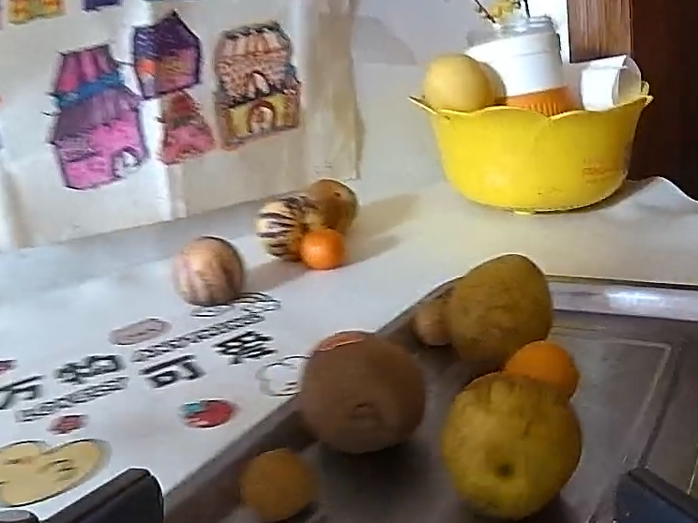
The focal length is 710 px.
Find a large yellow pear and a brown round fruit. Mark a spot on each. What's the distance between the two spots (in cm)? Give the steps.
Large yellow pear: pixel (512, 440), depth ≈ 23.3 cm
Brown round fruit: pixel (361, 398), depth ≈ 28.3 cm
Offset in the image plane ≈ 5.3 cm
Depth offset = 28.3 - 23.3 = 5.0 cm
Straight-line distance = sqrt(offset in the image plane^2 + depth offset^2) = sqrt(5.3^2 + 5.0^2) = 7.3 cm
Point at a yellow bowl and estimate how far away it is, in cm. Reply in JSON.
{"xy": [508, 157], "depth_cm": 55.2}
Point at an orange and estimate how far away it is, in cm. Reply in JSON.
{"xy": [325, 242], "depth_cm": 51.4}
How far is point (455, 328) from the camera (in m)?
0.344
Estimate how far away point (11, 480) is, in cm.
29.9
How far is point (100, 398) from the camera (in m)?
0.368
